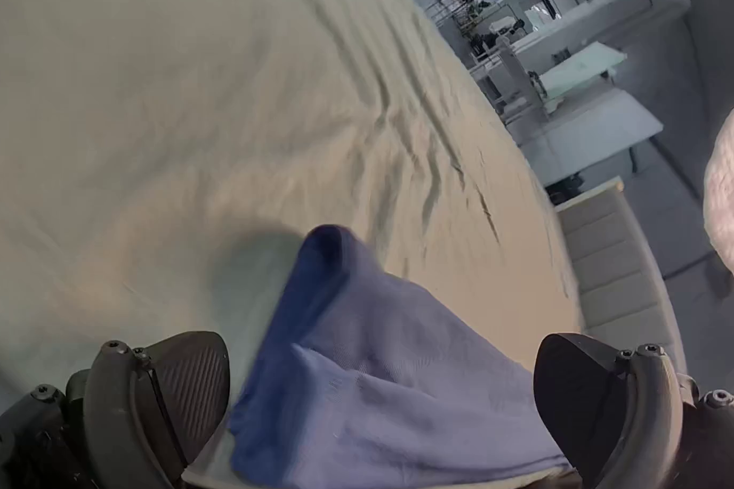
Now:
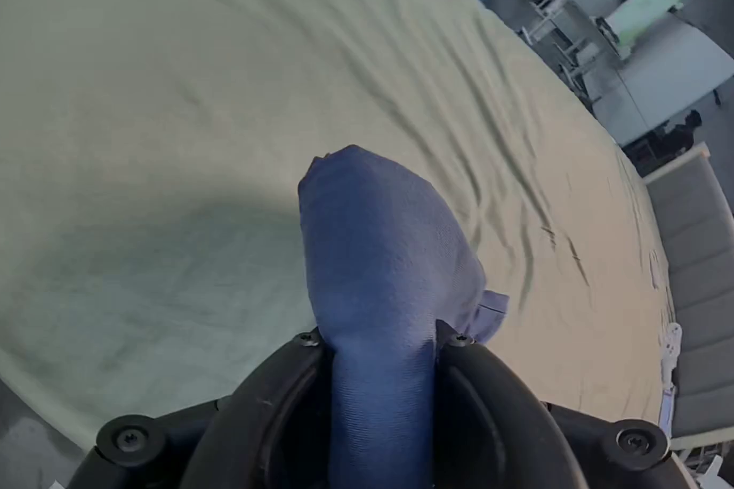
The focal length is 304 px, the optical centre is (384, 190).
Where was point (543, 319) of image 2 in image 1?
[445, 223]
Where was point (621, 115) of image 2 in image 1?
[539, 162]
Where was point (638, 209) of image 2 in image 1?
[547, 218]
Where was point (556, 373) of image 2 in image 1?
[463, 294]
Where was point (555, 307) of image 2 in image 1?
[458, 222]
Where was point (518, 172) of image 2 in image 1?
[425, 97]
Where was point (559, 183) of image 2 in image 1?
[468, 136]
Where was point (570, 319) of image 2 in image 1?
[476, 247]
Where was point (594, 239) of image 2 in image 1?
[502, 201]
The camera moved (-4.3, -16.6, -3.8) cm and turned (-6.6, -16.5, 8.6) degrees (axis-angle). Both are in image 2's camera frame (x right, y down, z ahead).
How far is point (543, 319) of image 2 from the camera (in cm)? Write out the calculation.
Match in image 1: (445, 223)
Lens distortion: too large to triangulate
Estimated depth ≈ 30.5 cm
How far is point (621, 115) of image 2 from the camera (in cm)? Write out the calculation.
Match in image 1: (539, 162)
Lens distortion: too large to triangulate
Estimated depth ≈ 257.4 cm
